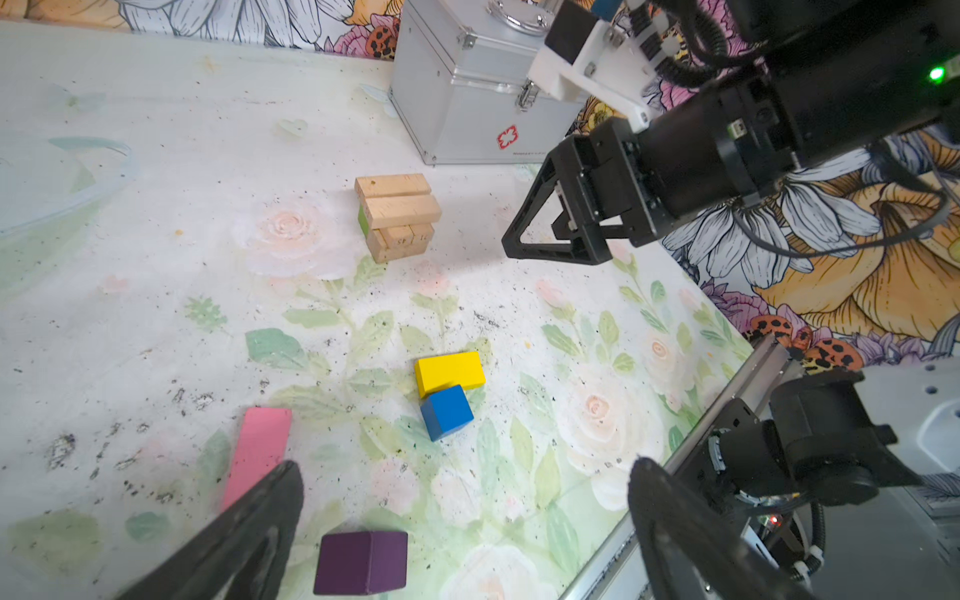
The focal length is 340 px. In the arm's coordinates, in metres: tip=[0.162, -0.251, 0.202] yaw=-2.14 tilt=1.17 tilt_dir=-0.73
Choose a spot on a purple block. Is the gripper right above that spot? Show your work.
Purple block: at (361, 561)
Going straight down, the gripper lands at: (373, 536)
Gap right in the picture: about -0.005 m
Gap up in the picture: about -0.013 m
Picture right, in the arm's axes = (cos(yaw), sin(yaw)) = (cos(-2.14), sin(-2.14)) = (-0.539, -0.842)
Picture up, in the arm's axes = (-sin(yaw), cos(yaw)) = (0.842, -0.539)
Move = gap right * picture right + gap up * picture up = -0.005 * (-0.539, -0.842) + (-0.013) * (0.842, -0.539) = (-0.008, 0.011) m
Goal = tip + move = (0.162, -0.251) + (-0.008, 0.011) = (0.154, -0.240) m
Distance to move = sqrt((-0.008)^2 + 0.011^2) = 0.014 m
Lined up (within 0.02 m)? 0.014 < 0.02, so yes
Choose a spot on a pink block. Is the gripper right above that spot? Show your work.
Pink block: at (260, 446)
Going straight down, the gripper lands at: (373, 536)
Gap right in the picture: about -0.080 m
Gap up in the picture: about 0.046 m
Picture right, in the arm's axes = (cos(yaw), sin(yaw)) = (cos(-2.14), sin(-2.14)) = (-0.539, -0.842)
Picture up, in the arm's axes = (-sin(yaw), cos(yaw)) = (0.842, -0.539)
Move = gap right * picture right + gap up * picture up = -0.080 * (-0.539, -0.842) + 0.046 * (0.842, -0.539) = (0.082, 0.043) m
Goal = tip + move = (0.162, -0.251) + (0.082, 0.043) = (0.244, -0.208) m
Distance to move = sqrt(0.082^2 + 0.043^2) = 0.093 m
Lined up (within 0.02 m)? 0.093 >= 0.02, so no
